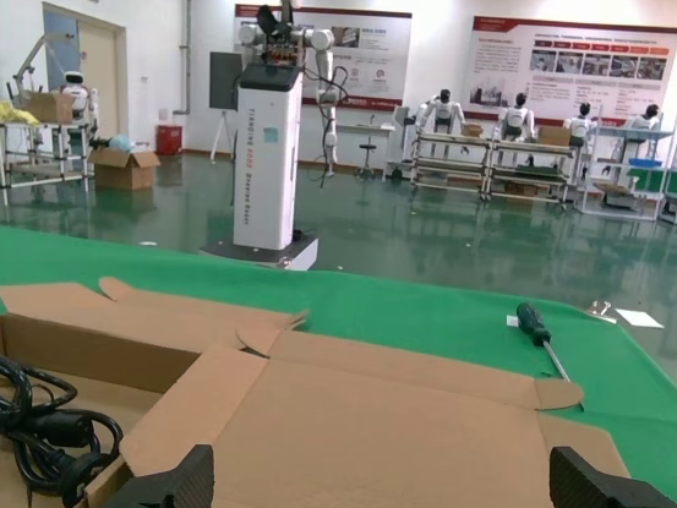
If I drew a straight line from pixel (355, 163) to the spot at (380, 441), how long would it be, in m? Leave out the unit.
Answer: 6.75
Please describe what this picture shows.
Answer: An open cardboard box with black cables inside sits on a green-covered table beside a screwdriver, with a tall white robot and several humanoid robots in the large room behind.
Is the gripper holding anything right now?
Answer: No, the gripper's jaws are apart with nothing held between them.
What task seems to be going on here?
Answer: It looks like the robot is working with an open cardboard box, perhaps packing or unpacking cables or closing its flaps.
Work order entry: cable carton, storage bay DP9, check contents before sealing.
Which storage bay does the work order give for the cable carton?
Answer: The work order gives storage bay DP9.
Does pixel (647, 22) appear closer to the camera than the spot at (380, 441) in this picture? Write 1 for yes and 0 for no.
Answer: 0
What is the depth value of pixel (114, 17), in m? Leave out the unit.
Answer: 5.99
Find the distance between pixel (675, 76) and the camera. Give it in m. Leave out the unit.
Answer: 5.97
